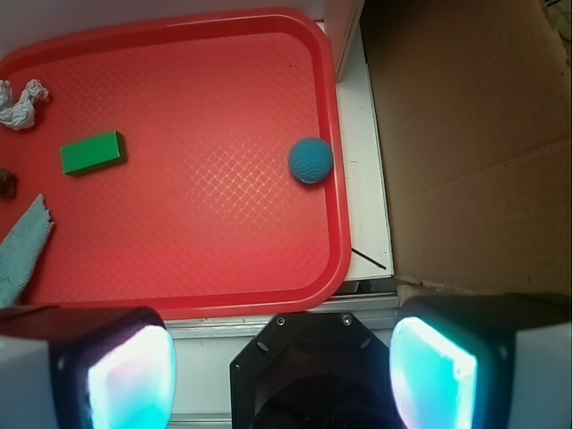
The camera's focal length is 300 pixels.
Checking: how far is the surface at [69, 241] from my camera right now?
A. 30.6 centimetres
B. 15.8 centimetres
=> A. 30.6 centimetres
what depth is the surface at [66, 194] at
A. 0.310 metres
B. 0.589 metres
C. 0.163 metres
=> A. 0.310 metres
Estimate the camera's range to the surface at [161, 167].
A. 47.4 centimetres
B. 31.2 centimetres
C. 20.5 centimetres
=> B. 31.2 centimetres
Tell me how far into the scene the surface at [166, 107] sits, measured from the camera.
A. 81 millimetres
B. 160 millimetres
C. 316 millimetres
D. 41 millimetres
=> C. 316 millimetres
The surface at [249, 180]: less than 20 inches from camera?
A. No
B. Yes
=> B. Yes
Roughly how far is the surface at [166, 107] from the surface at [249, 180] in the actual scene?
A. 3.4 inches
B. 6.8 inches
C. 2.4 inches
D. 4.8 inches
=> D. 4.8 inches
